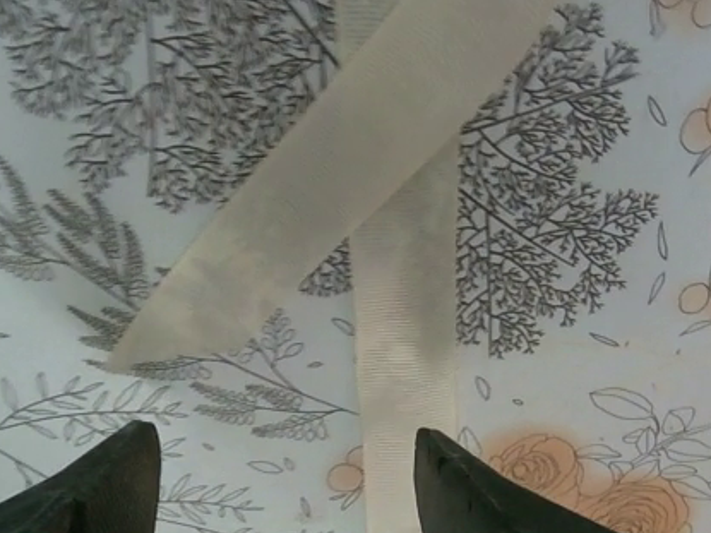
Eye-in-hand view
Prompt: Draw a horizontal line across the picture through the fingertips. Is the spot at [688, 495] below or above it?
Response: Below

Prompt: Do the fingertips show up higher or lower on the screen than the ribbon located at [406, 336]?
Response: Lower

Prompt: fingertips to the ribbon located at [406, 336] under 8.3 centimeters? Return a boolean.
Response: True

